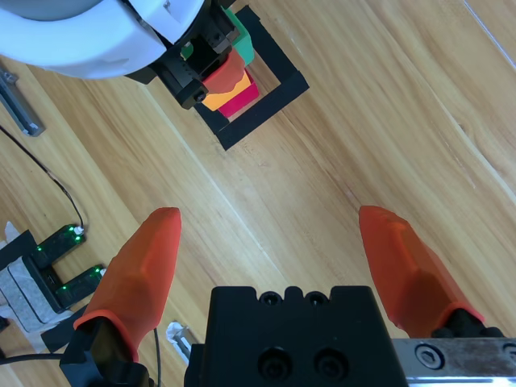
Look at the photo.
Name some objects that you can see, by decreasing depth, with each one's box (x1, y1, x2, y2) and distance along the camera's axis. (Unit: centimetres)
1. black electronic device: [54, 265, 103, 309]; 32.9 cm
2. black electronic device: [31, 224, 85, 268]; 32.6 cm
3. gray metal bracket: [0, 67, 44, 136]; 32.3 cm
4. black square frame: [195, 6, 310, 151]; 30.5 cm
5. red block: [218, 70, 260, 118]; 29.6 cm
6. orange block: [202, 72, 251, 111]; 24.7 cm
7. green block: [224, 9, 255, 67]; 19.9 cm

